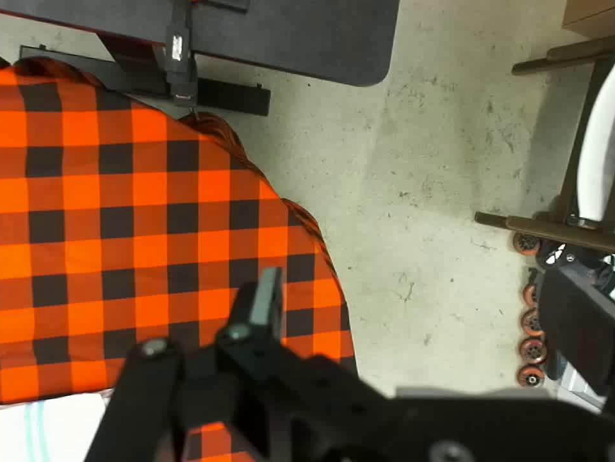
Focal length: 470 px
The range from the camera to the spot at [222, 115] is 1305 millimetres.
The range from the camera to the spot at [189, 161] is 613 millimetres.
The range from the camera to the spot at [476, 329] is 1574 millimetres.
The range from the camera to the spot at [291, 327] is 672 millimetres.
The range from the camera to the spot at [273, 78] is 1313 millimetres.
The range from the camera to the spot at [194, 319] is 639 millimetres.
